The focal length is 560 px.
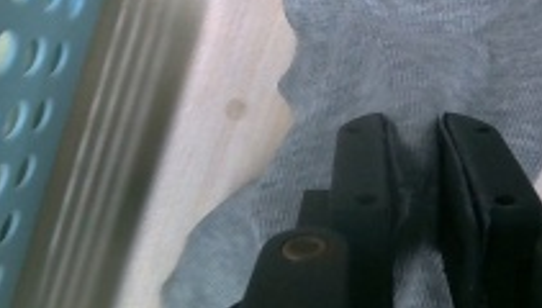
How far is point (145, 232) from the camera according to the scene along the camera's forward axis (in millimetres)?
174

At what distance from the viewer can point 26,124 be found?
0.14 meters

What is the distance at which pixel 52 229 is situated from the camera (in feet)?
0.57

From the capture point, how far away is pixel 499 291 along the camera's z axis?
76mm

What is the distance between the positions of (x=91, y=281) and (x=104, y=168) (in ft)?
0.11

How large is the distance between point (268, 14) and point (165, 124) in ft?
0.15

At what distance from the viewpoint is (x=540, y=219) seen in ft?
0.24

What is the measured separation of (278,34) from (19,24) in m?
0.07

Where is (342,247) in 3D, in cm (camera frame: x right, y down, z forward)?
(0.9, 1.2, 7.1)

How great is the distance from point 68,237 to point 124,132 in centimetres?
3.5

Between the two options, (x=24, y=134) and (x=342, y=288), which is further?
(x=24, y=134)

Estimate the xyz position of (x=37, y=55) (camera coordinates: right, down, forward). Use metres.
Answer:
(-0.052, -0.023, 0.135)

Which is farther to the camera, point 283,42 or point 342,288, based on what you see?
point 283,42

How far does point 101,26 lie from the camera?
0.17 m

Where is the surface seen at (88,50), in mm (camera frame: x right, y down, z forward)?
(-51, -30, 168)

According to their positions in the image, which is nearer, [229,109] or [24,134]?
[24,134]

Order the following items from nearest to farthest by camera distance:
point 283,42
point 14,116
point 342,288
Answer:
point 342,288, point 14,116, point 283,42

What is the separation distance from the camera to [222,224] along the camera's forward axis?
16.1cm

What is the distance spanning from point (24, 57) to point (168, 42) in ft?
0.16

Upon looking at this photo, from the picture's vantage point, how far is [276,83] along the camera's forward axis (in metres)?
0.17

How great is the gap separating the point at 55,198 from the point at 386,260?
0.406ft

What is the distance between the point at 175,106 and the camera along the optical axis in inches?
6.66

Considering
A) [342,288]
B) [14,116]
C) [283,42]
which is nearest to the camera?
[342,288]
